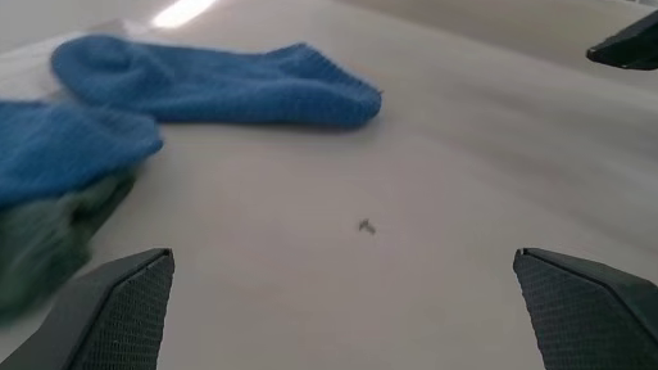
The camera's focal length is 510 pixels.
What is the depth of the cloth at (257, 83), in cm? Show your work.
Actual size ≈ 17.0 cm
Edges: (57, 75), (375, 89)
Size in the image = √((375 - 57)² + (89 - 75)²) = 318 px
Distance = focal length · actual size / size in the image = 510 · 17.0 / 318 = 27.3 cm
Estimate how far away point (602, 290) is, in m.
0.075
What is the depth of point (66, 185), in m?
0.187
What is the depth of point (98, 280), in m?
0.079
